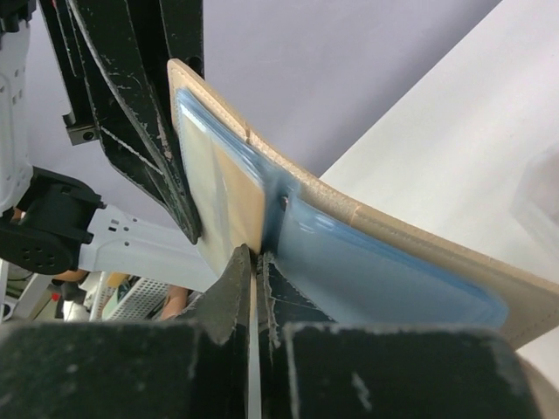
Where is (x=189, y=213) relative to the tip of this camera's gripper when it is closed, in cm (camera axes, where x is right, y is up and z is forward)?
(-3.2, 1.5, 2.6)

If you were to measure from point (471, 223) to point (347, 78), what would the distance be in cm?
34.9

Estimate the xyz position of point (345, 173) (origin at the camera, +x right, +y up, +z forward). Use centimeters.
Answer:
(11.6, 6.4, 67.7)

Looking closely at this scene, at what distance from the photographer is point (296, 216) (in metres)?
0.119

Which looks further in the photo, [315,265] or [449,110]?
[449,110]

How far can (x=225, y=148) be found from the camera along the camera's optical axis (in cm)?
12.6

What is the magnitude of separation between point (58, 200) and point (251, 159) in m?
0.333

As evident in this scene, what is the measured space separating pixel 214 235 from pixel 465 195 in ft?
1.340

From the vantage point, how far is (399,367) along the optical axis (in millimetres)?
32

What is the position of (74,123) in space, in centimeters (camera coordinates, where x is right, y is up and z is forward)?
(-11.2, 4.7, 20.0)

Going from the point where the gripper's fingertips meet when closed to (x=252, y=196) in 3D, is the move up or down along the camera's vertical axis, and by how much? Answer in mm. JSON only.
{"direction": "up", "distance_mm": 21}

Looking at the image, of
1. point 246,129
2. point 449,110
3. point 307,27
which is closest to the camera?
point 246,129

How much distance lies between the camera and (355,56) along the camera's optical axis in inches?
25.82

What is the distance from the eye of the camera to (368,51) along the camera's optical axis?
656mm

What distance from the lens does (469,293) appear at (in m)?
0.103

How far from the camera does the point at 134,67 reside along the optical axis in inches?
6.25

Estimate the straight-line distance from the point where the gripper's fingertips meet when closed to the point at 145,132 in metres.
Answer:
0.074

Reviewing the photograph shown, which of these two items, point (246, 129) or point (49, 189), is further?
point (49, 189)

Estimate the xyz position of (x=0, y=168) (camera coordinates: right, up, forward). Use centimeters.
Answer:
(-23.6, 3.4, 30.4)

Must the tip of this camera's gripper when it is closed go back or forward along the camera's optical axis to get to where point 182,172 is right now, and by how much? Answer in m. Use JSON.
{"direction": "forward", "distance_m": 0.023}

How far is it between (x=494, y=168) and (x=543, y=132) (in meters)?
0.063

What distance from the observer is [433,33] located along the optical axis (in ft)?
2.163

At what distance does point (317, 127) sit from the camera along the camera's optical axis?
0.720m

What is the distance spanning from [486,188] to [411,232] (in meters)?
0.418

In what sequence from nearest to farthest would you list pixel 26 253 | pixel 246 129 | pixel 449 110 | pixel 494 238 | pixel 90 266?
pixel 246 129 < pixel 26 253 < pixel 90 266 < pixel 494 238 < pixel 449 110

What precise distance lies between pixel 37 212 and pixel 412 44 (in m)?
0.628
